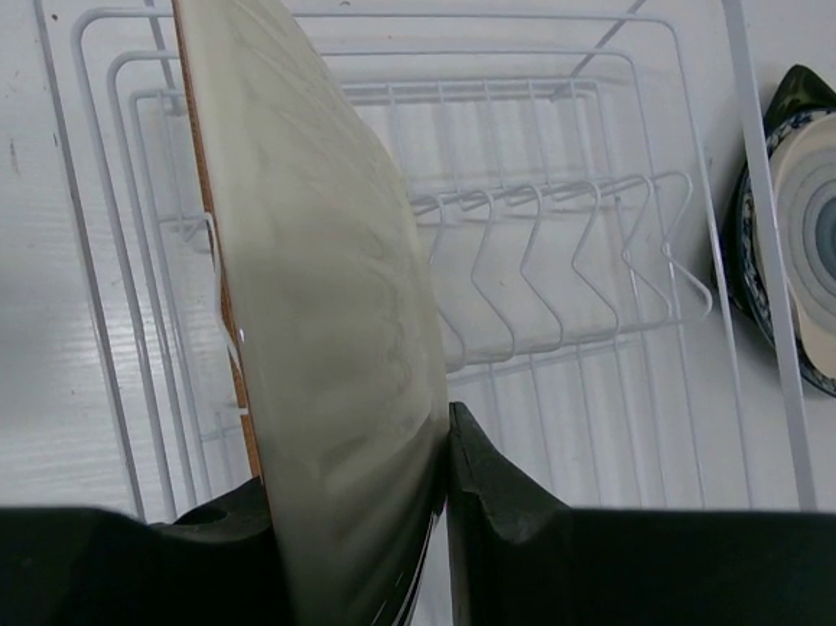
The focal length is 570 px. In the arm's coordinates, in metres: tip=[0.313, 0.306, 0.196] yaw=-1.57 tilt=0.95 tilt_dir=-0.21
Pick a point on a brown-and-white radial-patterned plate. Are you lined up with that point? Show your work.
Brown-and-white radial-patterned plate: at (363, 460)
Going straight down, the gripper lands at: (329, 389)
Gap right in the picture: about -0.020 m (measured parallel to the ground, though from here the point appears right of the landing spot)
Gap up in the picture: about -0.002 m
Picture right, in the arm's axes = (cos(yaw), sin(yaw)) = (cos(-1.57), sin(-1.57)) = (0.001, -1.000)
Picture up, in the arm's axes = (-sin(yaw), cos(yaw)) = (1.000, 0.001)
Move = gap right * picture right + gap up * picture up = -0.020 * (0.001, -1.000) + (-0.002) * (1.000, 0.001) = (-0.002, 0.020) m
Goal = tip + move = (0.313, 0.306) + (-0.002, 0.020) = (0.311, 0.326) m
Length of the move = sqrt((-0.002)^2 + 0.020^2) = 0.02010 m
Lined up (within 0.02 m)? 0.02010 >= 0.02, so no
